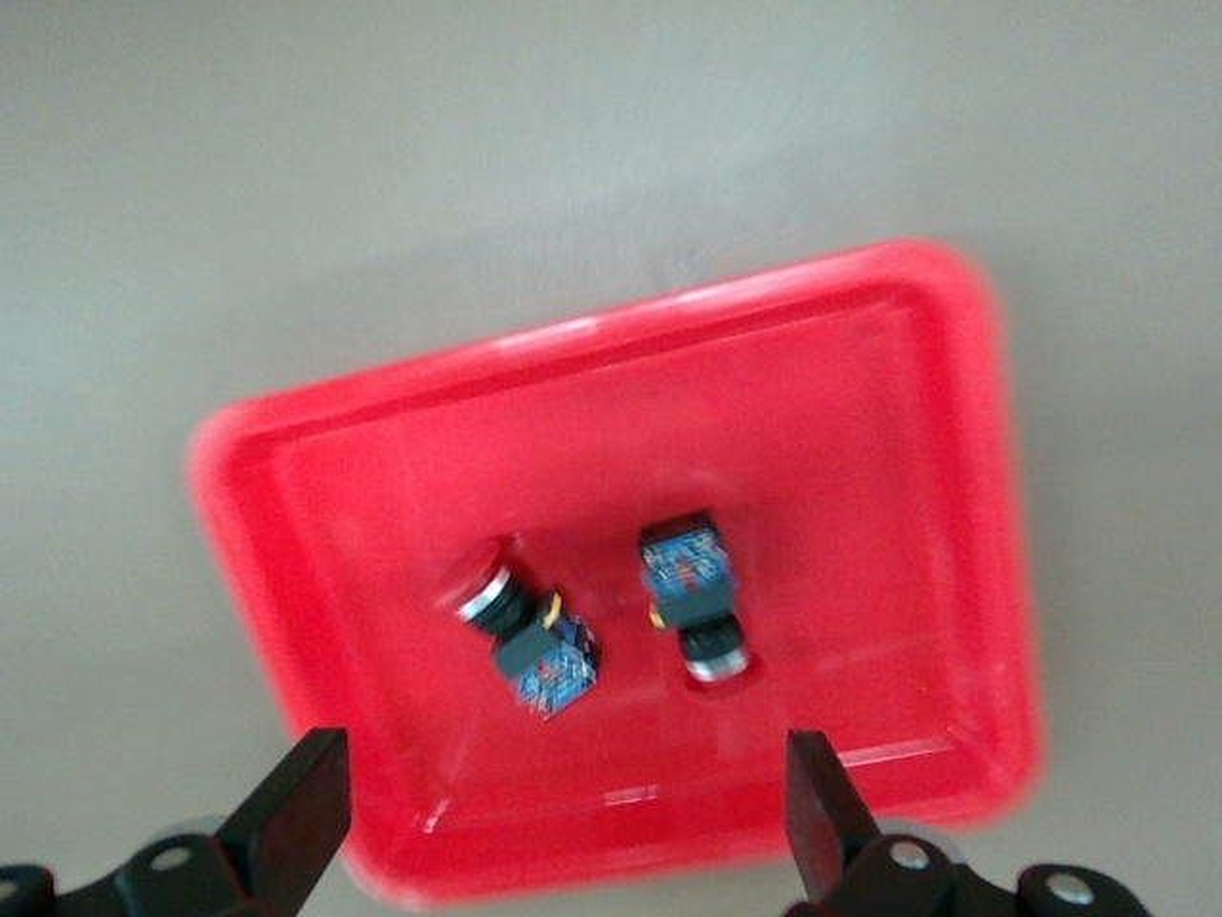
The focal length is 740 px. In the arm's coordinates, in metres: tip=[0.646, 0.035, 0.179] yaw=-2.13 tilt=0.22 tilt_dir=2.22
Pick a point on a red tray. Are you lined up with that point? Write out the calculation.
Red tray: at (858, 438)
Spot straight below the gripper: (624, 487)
Offset right in the picture ~ 0.103 m
Offset up in the picture ~ 0.022 m
Picture right, in the arm's axes = (cos(yaw), sin(yaw)) = (cos(-2.13), sin(-2.13)) = (-0.531, -0.848)
Picture up, in the arm's axes = (-sin(yaw), cos(yaw)) = (0.848, -0.531)
Move = offset right * picture right + offset up * picture up = 0.103 * (-0.531, -0.848) + 0.022 * (0.848, -0.531) = (-0.036, -0.099) m
Goal = tip + move = (0.646, 0.035) + (-0.036, -0.099) = (0.610, -0.064) m
Length of the move = sqrt((-0.036)**2 + (-0.099)**2) = 0.105 m
Lined up (within 0.02 m)? 0.105 >= 0.02, so no
